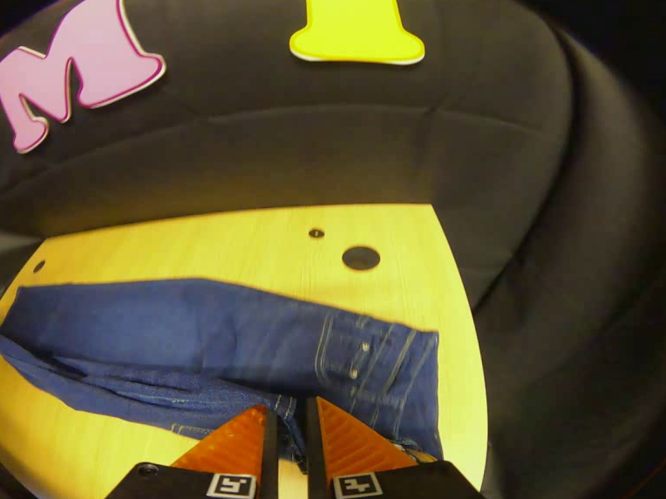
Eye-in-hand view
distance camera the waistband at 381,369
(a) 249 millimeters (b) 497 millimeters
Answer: (a)
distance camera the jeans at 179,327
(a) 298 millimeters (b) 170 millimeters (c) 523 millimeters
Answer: (a)
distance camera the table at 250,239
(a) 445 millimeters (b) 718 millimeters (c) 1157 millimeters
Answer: (a)
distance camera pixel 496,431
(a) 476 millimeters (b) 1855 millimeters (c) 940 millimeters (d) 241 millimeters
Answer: (a)
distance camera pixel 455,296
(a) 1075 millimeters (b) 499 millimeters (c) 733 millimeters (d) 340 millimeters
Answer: (d)
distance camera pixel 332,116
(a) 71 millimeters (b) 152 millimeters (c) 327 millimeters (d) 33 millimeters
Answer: (c)
